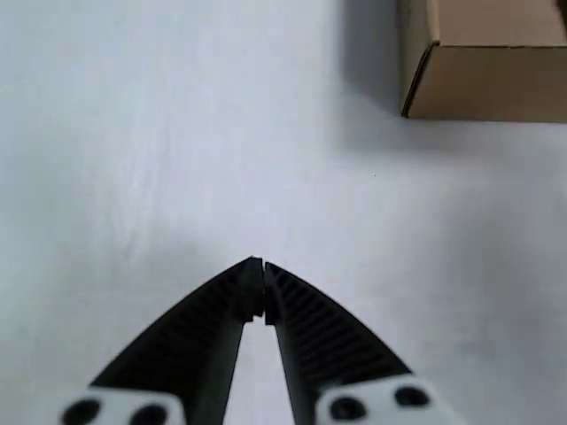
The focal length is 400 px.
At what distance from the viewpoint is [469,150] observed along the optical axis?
7.62 inches

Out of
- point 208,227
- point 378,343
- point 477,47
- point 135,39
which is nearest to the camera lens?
point 378,343

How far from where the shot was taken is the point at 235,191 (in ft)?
0.64

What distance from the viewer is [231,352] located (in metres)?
0.10

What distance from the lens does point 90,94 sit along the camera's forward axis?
8.69 inches

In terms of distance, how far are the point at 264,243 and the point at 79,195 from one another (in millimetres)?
97

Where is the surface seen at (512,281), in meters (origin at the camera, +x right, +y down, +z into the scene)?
(0.097, 0.029, 0.171)

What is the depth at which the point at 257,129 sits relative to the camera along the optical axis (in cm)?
20.6

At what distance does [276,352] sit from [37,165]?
0.15 meters

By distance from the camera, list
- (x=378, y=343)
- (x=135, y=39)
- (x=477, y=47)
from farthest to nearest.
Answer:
(x=135, y=39), (x=477, y=47), (x=378, y=343)

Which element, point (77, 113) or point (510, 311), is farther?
point (77, 113)

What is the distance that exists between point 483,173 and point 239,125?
0.12 metres

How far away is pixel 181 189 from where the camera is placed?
197 millimetres

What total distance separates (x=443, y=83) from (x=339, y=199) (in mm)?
67

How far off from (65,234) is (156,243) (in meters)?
0.05

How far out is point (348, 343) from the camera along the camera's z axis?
0.308 ft

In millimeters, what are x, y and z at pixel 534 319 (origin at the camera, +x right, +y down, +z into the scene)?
(103, 44, 165)

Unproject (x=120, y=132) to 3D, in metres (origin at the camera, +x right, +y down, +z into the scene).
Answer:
(-0.086, -0.042, 0.211)

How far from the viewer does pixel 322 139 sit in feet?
0.66

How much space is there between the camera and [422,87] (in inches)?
6.92

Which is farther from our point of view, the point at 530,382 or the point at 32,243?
the point at 32,243

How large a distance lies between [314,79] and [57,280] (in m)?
0.16
